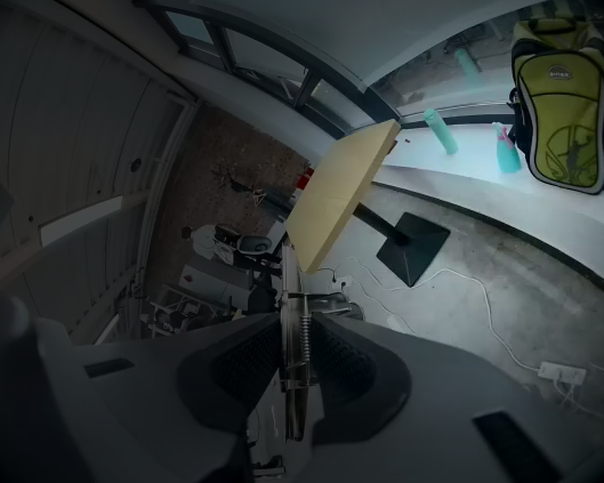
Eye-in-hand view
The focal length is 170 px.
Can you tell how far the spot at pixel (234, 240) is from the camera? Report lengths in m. 2.33 metres
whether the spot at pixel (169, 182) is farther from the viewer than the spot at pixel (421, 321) yes
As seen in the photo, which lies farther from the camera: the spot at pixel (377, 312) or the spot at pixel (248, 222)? the spot at pixel (248, 222)
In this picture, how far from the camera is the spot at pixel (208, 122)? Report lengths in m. 2.43 metres
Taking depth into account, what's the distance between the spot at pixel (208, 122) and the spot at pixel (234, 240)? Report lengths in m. 2.21 metres
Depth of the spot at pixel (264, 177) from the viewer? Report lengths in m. 3.04 metres
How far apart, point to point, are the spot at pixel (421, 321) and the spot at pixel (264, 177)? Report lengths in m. 3.08 metres
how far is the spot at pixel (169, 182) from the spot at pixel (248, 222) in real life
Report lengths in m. 1.77 metres
